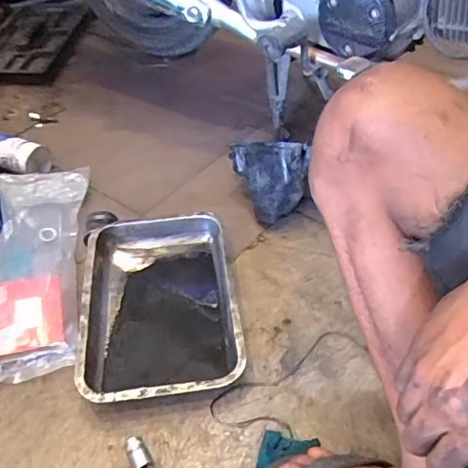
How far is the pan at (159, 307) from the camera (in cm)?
76.7
